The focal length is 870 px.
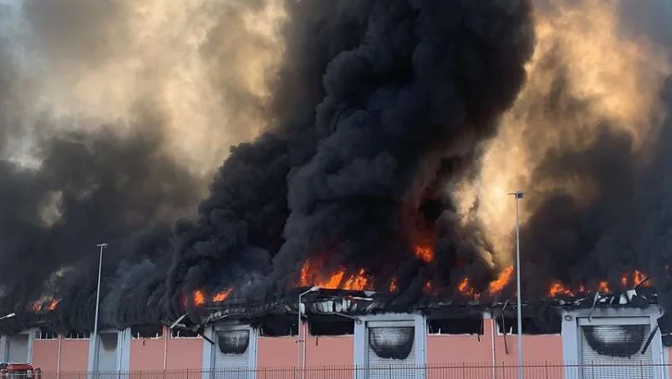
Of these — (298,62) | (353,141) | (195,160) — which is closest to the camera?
(353,141)

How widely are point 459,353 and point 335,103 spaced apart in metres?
17.5

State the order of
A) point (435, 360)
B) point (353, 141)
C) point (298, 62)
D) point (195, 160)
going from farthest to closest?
1. point (195, 160)
2. point (298, 62)
3. point (353, 141)
4. point (435, 360)

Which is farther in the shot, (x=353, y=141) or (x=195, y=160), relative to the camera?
(x=195, y=160)

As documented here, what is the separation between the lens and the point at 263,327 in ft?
136

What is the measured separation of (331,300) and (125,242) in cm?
2692

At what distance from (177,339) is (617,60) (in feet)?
89.5

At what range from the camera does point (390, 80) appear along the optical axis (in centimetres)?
4748

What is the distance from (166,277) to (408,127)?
49.1 feet

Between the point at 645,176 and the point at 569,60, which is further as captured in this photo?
the point at 569,60

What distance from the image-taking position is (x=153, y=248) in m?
58.8

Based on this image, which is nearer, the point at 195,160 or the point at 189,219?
the point at 189,219

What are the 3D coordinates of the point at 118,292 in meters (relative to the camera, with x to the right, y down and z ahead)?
(-12.36, 5.82, 50.60)

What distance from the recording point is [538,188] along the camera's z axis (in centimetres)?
4755

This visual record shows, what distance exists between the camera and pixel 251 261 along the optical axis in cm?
4898

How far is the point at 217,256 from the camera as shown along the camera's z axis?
4723 cm

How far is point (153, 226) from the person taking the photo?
6180 centimetres

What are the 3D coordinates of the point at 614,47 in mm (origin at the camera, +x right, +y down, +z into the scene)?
(14531, -7413, 44640)

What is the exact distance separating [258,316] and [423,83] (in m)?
14.7

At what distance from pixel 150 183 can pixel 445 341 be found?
37.1 meters

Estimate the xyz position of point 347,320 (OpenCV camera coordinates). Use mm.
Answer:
(511, 5658, 38092)

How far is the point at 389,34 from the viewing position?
46183 millimetres

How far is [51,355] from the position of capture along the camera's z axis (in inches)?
2185
